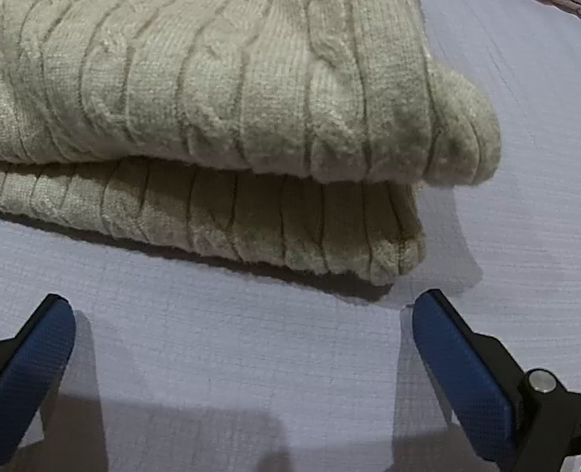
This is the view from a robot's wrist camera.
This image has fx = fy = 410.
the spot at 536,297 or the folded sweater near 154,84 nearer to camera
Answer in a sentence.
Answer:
Of the spot at 536,297 and the folded sweater near 154,84, the camera is closer to the folded sweater near 154,84.
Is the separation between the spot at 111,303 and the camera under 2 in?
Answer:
No
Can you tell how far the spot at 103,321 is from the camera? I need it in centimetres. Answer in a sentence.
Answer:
The distance from the camera to the spot at 103,321 is 9.9 cm.
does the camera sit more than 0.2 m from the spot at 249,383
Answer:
No
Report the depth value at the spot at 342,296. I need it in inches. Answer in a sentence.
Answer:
The spot at 342,296 appears at a camera distance of 4.3 in.
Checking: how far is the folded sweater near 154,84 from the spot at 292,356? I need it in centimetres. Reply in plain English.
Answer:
Straight-line distance, the folded sweater near 154,84 to the spot at 292,356: 7.3 cm.
